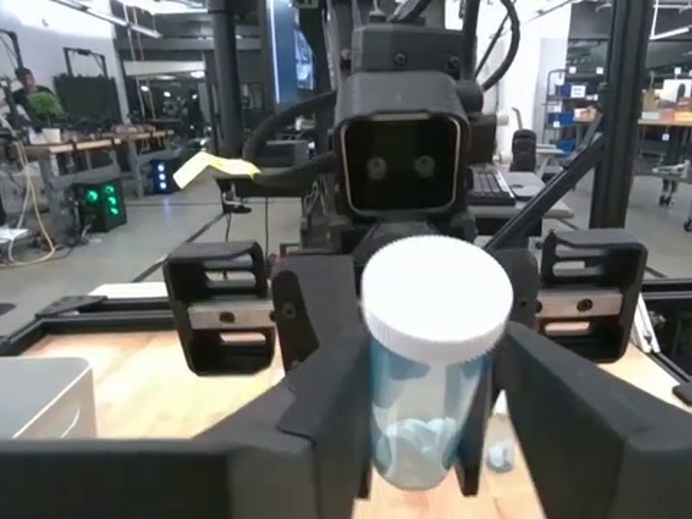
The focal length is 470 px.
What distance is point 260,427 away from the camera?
0.062m

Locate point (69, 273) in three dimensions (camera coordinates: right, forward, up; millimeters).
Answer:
(-1896, 3433, -96)

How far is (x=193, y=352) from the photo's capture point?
0.651ft

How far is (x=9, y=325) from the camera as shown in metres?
2.669

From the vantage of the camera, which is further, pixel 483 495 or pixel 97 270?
pixel 97 270

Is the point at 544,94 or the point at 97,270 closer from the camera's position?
the point at 97,270

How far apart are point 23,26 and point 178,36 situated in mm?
1402

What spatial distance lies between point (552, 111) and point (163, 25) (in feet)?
14.060

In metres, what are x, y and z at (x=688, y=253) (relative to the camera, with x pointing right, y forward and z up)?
(2.612, 3.283, 0.051)

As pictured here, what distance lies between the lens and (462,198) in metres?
0.187

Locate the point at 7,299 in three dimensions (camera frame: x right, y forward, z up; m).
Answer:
(-2.034, 3.039, -0.242)

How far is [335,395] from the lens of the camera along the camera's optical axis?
71mm

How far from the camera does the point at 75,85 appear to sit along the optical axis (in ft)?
15.363

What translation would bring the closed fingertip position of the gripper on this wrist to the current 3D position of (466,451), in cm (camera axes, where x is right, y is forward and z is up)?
(0.7, 0.3, -2.7)

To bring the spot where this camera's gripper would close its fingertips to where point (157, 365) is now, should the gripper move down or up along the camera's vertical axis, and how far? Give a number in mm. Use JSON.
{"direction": "down", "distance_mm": 97}

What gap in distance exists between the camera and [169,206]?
5.380m

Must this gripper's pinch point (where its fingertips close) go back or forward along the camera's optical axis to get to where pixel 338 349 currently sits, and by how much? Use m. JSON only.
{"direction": "back", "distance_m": 0.017}

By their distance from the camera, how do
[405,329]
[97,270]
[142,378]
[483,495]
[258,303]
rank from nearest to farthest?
[405,329], [258,303], [483,495], [142,378], [97,270]

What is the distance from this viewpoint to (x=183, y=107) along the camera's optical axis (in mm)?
5541

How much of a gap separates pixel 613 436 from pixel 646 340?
559 mm

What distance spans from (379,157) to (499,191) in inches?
34.38

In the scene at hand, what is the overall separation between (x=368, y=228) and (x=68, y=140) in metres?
4.588

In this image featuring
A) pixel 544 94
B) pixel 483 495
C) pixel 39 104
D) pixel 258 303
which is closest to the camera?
pixel 258 303

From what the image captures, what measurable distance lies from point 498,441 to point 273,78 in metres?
0.830

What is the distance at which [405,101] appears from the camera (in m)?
0.164

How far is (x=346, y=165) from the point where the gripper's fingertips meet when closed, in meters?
0.091
